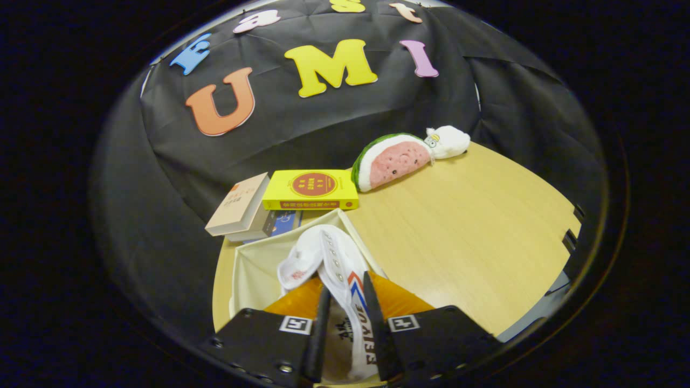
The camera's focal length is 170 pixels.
camera depth of the point at (209, 200) (cm) = 64.1
viewer distance to the point at (219, 184) (cm) = 62.8
the point at (252, 89) z-depth (cm) = 46.9
the point at (321, 93) depth estimate (cm) = 57.1
the point at (265, 246) distance from viewpoint (cm) = 23.0
shallower of the point at (246, 163) and the point at (384, 261) = point at (384, 261)
line length the point at (252, 89) to the point at (246, 163) (cm) = 36.9
